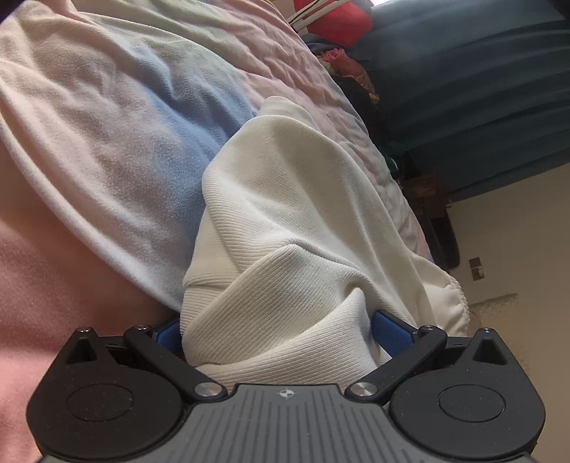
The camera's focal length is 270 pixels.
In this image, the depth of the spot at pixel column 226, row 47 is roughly 0.230 m.
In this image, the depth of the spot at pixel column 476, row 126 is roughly 1.259 m.
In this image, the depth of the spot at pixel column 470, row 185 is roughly 1.610 m.
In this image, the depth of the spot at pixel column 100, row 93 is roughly 0.102 m.
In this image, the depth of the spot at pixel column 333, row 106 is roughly 0.487 m.
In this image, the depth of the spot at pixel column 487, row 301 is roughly 1.255 m.
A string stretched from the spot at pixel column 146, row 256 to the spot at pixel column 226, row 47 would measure 0.259 m.
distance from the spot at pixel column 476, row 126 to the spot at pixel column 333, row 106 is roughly 1.457 m
